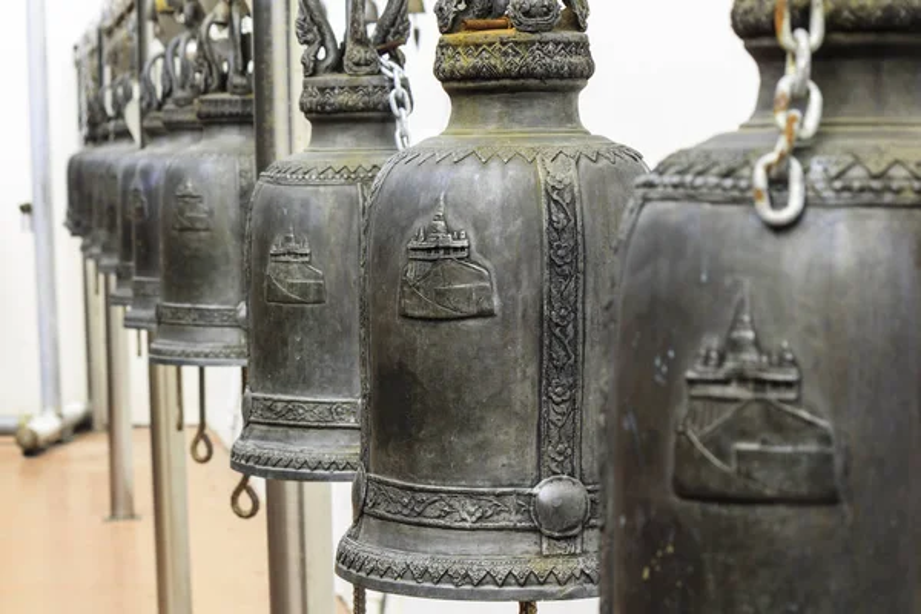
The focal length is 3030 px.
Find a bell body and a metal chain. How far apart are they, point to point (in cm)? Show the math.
Bell body: at (488, 341), depth ≈ 368.3 cm
Metal chain: at (398, 102), depth ≈ 444.1 cm
Difference in the image plane ≈ 36.4 cm
Depth difference = 444.1 - 368.3 = 75.8 cm
Distance = √(difference in the image plane² + depth difference²) = √(36.4² + 75.8²) = 84.1 cm
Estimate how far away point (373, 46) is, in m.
4.426
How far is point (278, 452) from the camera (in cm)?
446.7
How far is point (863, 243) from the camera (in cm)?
287.1
